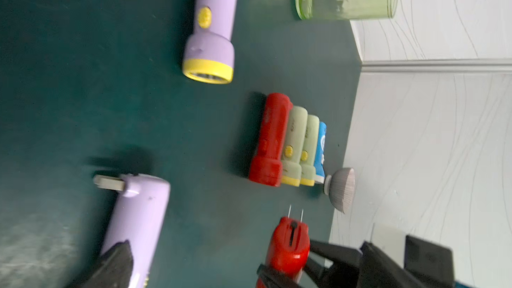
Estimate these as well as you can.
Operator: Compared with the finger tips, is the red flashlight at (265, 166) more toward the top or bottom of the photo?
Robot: Top
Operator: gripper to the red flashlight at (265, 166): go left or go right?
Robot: Right
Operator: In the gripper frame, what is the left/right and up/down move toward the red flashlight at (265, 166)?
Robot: Right 25 mm; down 99 mm
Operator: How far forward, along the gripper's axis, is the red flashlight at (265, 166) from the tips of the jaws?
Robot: 191 mm
